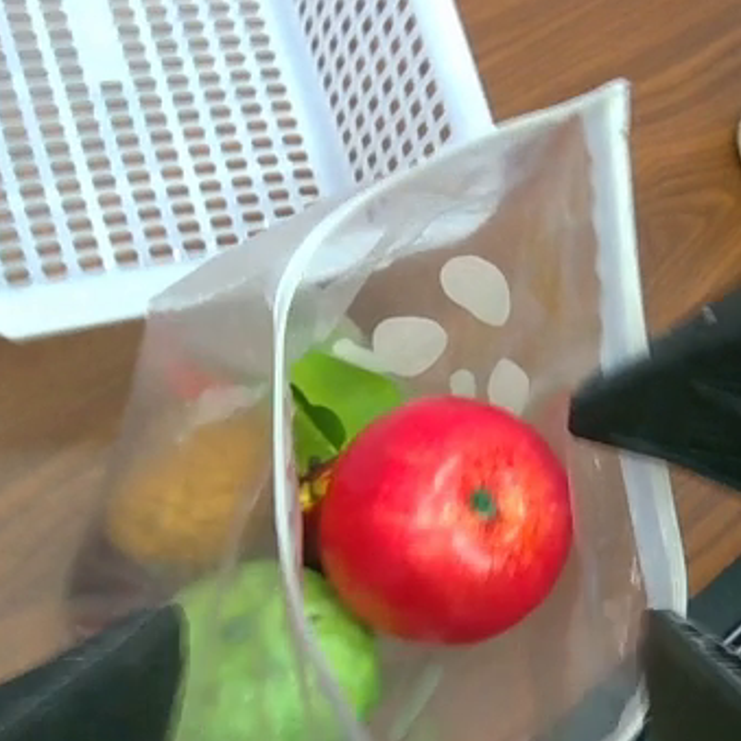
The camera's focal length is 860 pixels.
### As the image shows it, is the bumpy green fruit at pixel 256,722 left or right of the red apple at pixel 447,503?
left

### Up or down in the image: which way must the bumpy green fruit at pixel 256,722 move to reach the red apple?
up

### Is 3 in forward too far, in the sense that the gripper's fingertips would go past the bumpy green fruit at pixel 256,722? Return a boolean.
true

